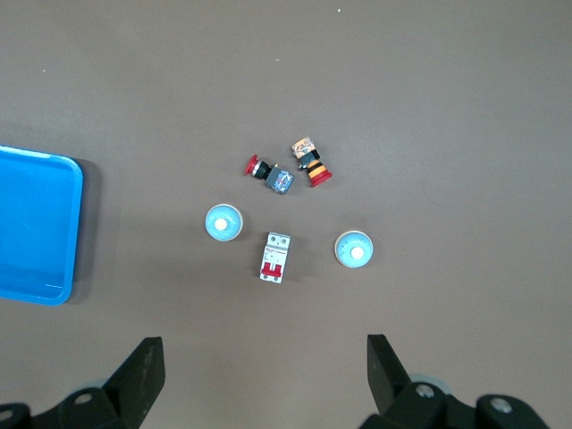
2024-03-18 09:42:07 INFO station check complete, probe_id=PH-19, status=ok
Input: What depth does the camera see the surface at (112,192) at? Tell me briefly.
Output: Maybe 61.0 cm.
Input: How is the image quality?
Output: The image is evenly lit and reasonably sharp, with soft shadows.
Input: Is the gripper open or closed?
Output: Open
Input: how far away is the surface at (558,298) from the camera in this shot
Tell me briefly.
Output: Somewhere near 59.2 cm.
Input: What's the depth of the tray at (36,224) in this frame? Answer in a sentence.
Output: Its depth is about 61.8 cm.
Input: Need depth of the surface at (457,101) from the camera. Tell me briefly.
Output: Maybe 57.0 cm.
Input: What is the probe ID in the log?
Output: PH-19
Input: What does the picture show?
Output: Seen from above, a grey surface holds two toy figures, a small white and red block-like object and two round light-blue objects, with a blue tray at the left and black gripper fingers at the bottom.
